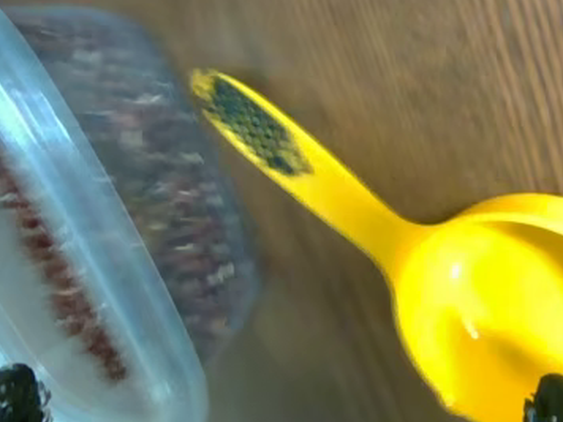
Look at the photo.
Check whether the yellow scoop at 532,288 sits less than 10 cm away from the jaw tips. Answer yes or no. Yes.
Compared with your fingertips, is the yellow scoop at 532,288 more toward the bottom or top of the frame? Top.
